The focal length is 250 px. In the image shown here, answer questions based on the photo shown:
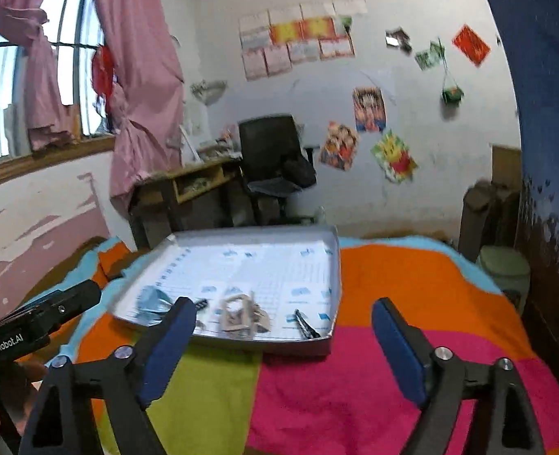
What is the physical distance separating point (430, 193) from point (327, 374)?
2.031 meters

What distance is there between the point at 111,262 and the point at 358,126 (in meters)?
1.858

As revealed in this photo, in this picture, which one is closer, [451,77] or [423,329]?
[423,329]

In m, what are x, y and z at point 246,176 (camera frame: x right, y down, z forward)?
(-0.233, -0.357, 1.744)

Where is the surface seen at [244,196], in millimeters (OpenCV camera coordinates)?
(-310, -278, 2205)

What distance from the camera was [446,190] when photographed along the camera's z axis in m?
1.753

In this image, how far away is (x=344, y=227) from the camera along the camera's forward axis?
6.892 ft

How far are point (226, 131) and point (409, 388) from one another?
2.238 meters

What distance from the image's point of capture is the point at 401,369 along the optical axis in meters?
0.072

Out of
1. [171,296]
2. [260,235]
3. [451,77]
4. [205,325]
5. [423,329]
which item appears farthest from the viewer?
[451,77]

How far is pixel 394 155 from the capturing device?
5.887 ft

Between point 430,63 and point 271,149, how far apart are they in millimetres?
1528

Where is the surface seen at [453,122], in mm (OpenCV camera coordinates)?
(1416, -865, 1547)

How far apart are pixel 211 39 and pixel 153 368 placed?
2.543 meters

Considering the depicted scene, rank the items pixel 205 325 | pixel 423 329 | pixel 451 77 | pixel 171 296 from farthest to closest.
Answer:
1. pixel 451 77
2. pixel 171 296
3. pixel 205 325
4. pixel 423 329

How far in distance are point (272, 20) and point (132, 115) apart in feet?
4.694

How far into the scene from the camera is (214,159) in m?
1.585

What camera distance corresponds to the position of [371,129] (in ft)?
5.833

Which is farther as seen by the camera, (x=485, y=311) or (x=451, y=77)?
(x=451, y=77)

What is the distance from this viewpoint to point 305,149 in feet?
5.605

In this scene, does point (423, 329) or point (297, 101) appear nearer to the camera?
point (423, 329)

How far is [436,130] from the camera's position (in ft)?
5.322

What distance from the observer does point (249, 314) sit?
0.901ft
